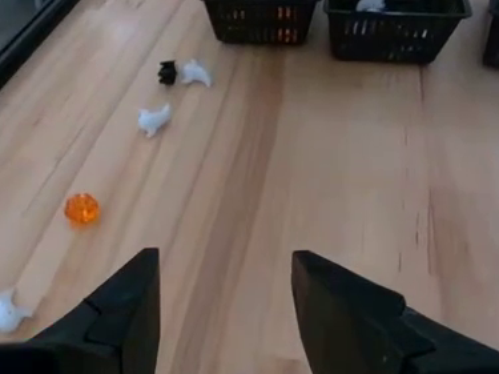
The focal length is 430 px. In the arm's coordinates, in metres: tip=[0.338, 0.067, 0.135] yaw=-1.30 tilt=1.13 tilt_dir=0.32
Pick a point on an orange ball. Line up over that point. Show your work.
Orange ball: at (83, 205)
Spot straight below the gripper: below the image
Offset right in the image ≈ -0.108 m
Offset up in the image ≈ 0.144 m
Image right, in the arm's axes = (cos(yaw), sin(yaw)) = (cos(-1.30), sin(-1.30)) = (0.267, -0.964)
Image up, in the arm's axes = (-sin(yaw), cos(yaw)) = (0.964, 0.267)
Move = offset right · image right + offset up · image up = -0.108 · (0.267, -0.964) + 0.144 · (0.964, 0.267) = (0.110, 0.143) m
Goal = tip + move = (0.338, 0.067) + (0.110, 0.143) = (0.448, 0.210) m
Distance to move = √(0.110² + 0.143²) = 0.180 m
Lined up already (within 0.02 m)? 0.180 ≥ 0.02, so no
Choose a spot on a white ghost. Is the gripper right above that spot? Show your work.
White ghost: at (8, 314)
Spot straight below the gripper: below the image
Offset right in the image ≈ -0.141 m
Offset up in the image ≈ 0.066 m
Image right, in the arm's axes = (cos(yaw), sin(yaw)) = (cos(-1.30), sin(-1.30)) = (0.267, -0.964)
Image up, in the arm's axes = (-sin(yaw), cos(yaw)) = (0.964, 0.267)
Move = offset right · image right + offset up · image up = -0.141 · (0.267, -0.964) + 0.066 · (0.964, 0.267) = (0.026, 0.154) m
Goal = tip + move = (0.338, 0.067) + (0.026, 0.154) = (0.364, 0.221) m
Distance to move = √(0.026² + 0.154²) = 0.156 m
Lined up (within 0.02 m)? 0.156 ≥ 0.02, so no
